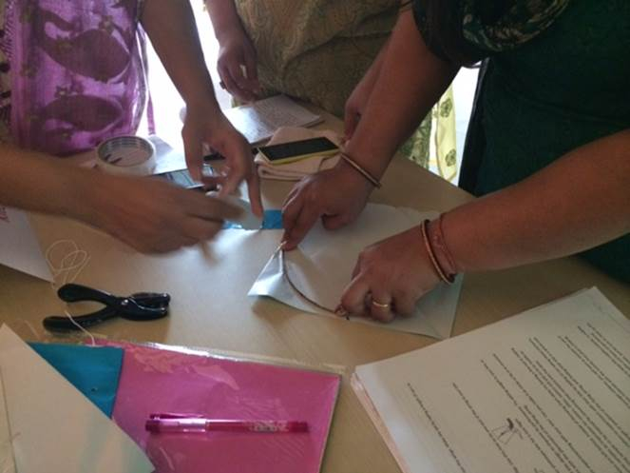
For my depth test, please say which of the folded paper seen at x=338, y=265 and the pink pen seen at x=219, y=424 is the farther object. the folded paper
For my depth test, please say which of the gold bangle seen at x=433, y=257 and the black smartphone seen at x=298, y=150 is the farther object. the black smartphone
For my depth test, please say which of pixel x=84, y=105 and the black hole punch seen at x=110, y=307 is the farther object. pixel x=84, y=105
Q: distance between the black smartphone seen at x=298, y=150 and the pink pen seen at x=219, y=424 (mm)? 466 millimeters
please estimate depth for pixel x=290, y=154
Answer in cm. 113.4 centimeters
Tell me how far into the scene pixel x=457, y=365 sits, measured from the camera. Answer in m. 0.836 meters
